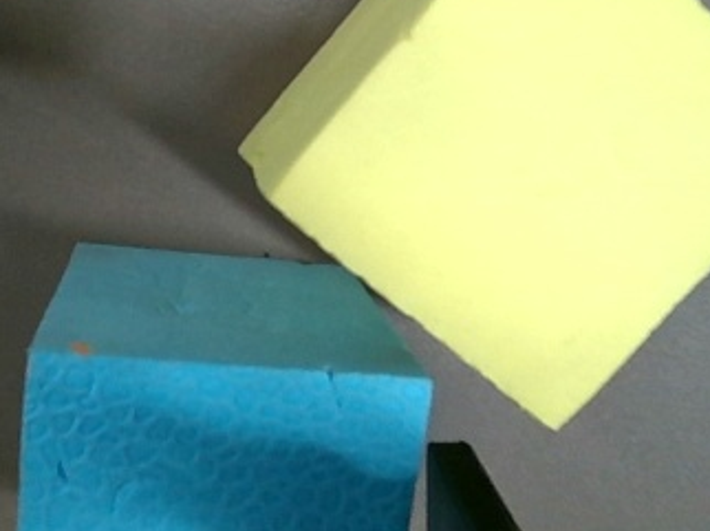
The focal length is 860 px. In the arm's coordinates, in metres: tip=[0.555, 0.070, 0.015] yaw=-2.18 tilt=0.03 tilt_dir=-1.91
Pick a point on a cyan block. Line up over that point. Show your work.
Cyan block: at (219, 485)
Going straight down, the gripper lands at: (178, 457)
Error right in the image ≈ 0.007 m
Error up in the image ≈ 0.017 m, ignoring height (the point only appears below the landing spot because of the viewpoint)
Image right, in the arm's axes = (cos(yaw), sin(yaw)) = (cos(-2.18), sin(-2.18)) = (-0.572, -0.820)
Image up, in the arm's axes = (-sin(yaw), cos(yaw)) = (0.820, -0.572)
Move = error right × image right + error up × image up = 0.007 × (-0.572, -0.820) + 0.017 × (0.820, -0.572) = (0.010, -0.015) m
Goal = tip + move = (0.555, 0.070) + (0.010, -0.015) = (0.565, 0.055) m
Distance to move = √(0.010² + (-0.015)²) = 0.018 m
Lined up already (within 0.02 m)? 0.018 < 0.02, so yes
